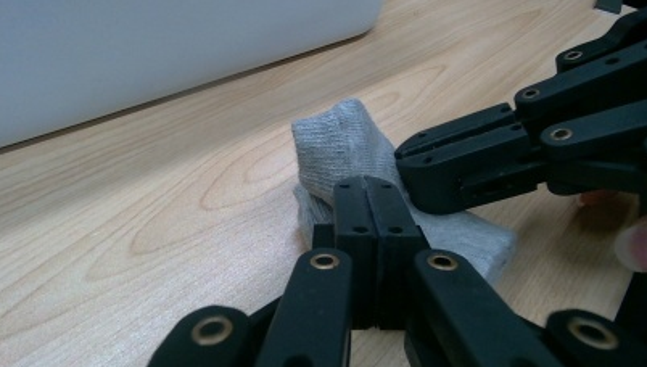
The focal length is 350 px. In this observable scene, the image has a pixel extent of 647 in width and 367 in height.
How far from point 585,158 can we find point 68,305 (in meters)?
0.162

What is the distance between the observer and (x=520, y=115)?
0.362ft

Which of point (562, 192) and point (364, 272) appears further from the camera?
point (562, 192)

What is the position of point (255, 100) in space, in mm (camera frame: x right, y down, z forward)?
(-37, -45, 189)

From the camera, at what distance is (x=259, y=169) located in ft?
0.519

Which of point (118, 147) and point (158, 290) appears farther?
point (118, 147)

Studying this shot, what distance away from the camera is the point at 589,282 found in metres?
0.134

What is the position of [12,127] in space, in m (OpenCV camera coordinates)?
(-0.130, -0.023, 0.147)

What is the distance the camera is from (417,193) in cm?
10.8

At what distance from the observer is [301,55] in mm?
220

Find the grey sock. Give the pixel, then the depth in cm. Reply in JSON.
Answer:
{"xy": [350, 152], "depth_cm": 9.6}

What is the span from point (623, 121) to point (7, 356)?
18.3 centimetres

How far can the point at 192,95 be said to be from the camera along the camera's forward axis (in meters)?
0.187

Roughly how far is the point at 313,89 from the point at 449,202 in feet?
0.389

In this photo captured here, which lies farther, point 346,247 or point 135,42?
point 135,42

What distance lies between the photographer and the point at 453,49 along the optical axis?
0.241 m

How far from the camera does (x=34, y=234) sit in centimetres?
13.0

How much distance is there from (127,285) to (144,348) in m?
0.023
